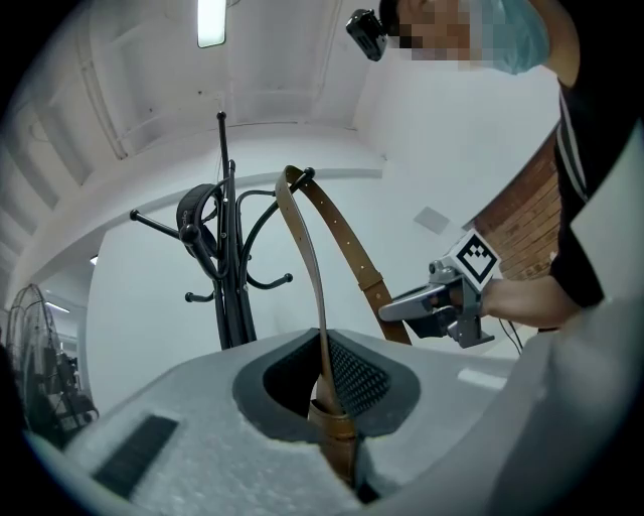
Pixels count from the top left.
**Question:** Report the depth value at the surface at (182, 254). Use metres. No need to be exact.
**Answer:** 0.60 m from the camera.

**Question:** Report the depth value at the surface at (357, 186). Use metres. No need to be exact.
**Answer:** 1.07 m from the camera.

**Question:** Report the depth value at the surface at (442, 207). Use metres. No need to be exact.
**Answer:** 0.91 m from the camera.

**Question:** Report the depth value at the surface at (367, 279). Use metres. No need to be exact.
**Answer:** 0.24 m from the camera.

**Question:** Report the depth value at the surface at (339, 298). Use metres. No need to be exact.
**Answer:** 0.64 m from the camera.

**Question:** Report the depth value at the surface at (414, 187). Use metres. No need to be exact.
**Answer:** 1.09 m from the camera.

